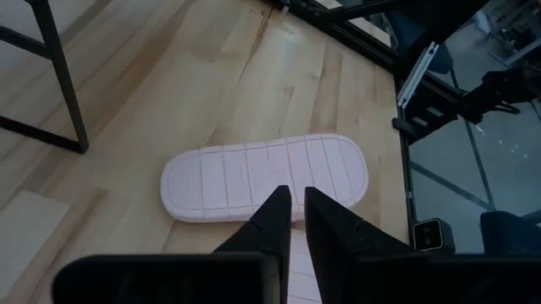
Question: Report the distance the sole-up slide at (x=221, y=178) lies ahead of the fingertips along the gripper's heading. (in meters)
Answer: 0.168 meters.

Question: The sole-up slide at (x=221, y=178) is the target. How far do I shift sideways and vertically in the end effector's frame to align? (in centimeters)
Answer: Left 6.5 centimeters, down 6.8 centimeters.

